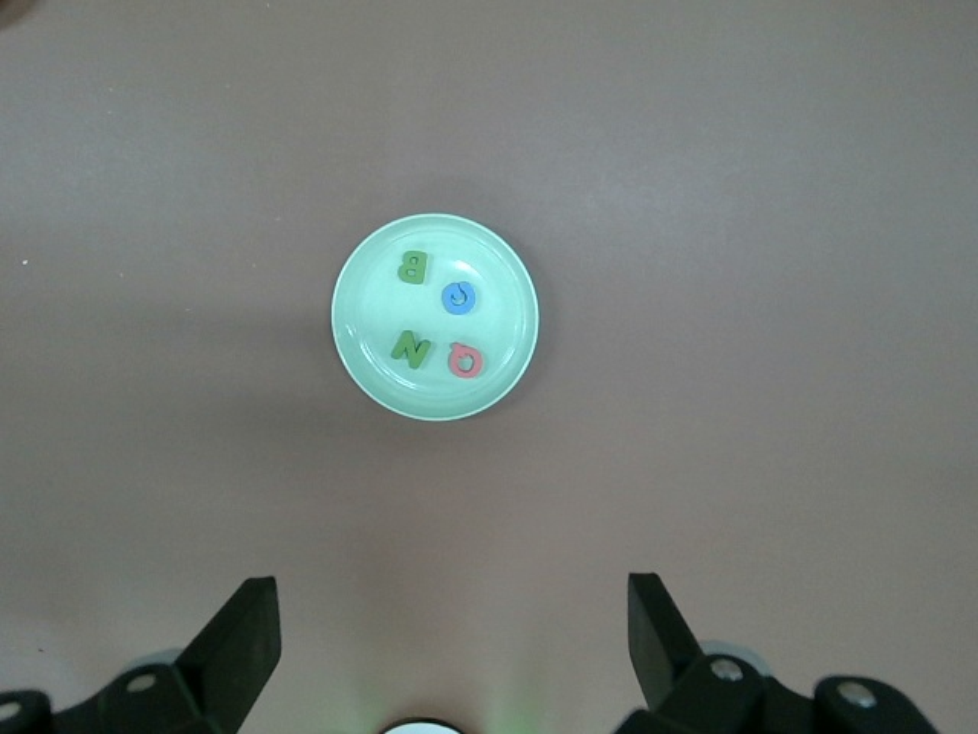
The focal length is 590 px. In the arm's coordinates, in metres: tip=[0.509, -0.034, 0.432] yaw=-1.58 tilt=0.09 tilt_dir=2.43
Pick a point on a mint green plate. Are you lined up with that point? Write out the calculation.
Mint green plate: pixel (436, 314)
Spot straight below the gripper: (502, 350)
Error right in the image ≈ -0.064 m
Error up in the image ≈ 0.035 m
Image right, in the arm's axes = (cos(yaw), sin(yaw)) = (cos(-1.58), sin(-1.58)) = (-0.009, -1.000)
Image up, in the arm's axes = (-sin(yaw), cos(yaw)) = (1.000, -0.009)
Move = error right × image right + error up × image up = -0.064 × (-0.009, -1.000) + 0.035 × (1.000, -0.009) = (0.036, 0.064) m
Goal = tip + move = (0.509, -0.034) + (0.036, 0.064) = (0.545, 0.030) m
Length of the move = √(0.036² + 0.064²) = 0.073 m
Lined up (within 0.02 m)? 0.073 ≥ 0.02, so no
